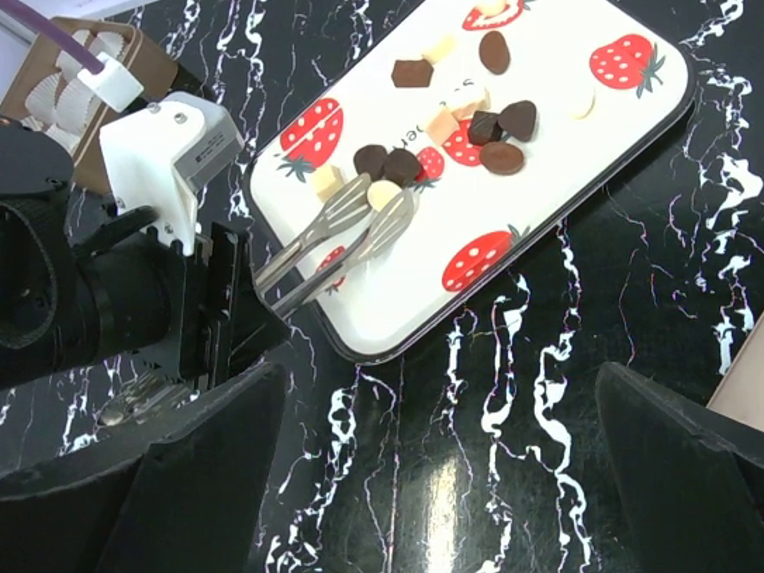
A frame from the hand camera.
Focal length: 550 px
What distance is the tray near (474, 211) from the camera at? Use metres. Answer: 0.451 m
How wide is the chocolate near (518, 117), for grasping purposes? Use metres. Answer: 0.031 m
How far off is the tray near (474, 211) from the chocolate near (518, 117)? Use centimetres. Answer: 8.3 cm
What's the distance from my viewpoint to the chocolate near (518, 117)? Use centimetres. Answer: 44.2 cm
